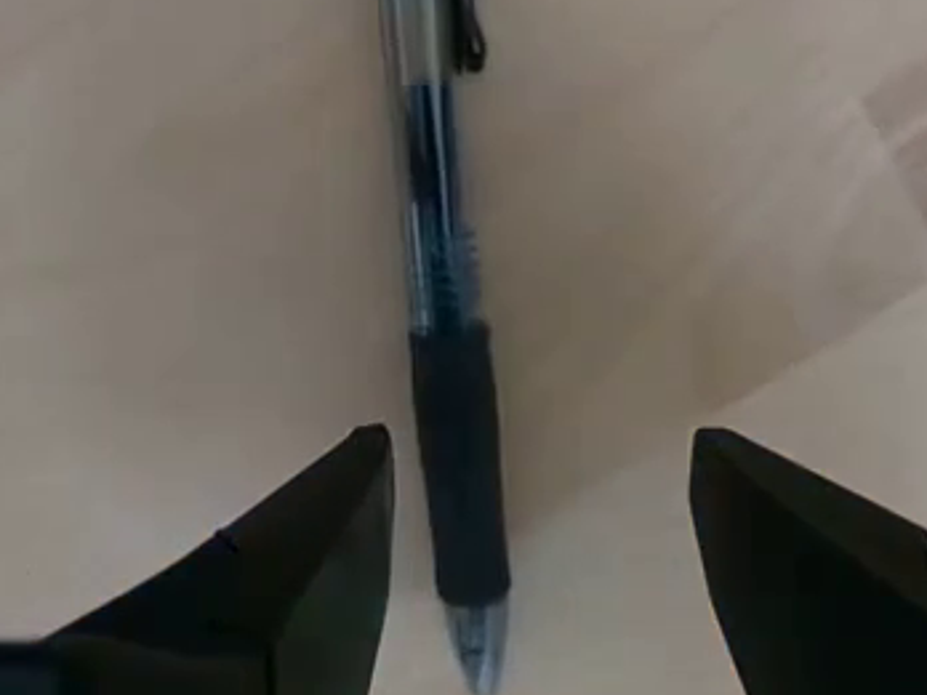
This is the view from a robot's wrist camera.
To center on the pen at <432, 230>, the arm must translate left.
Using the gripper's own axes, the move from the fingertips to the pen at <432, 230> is 1.4 cm to the left, 2.5 cm up and 1.9 cm forward.
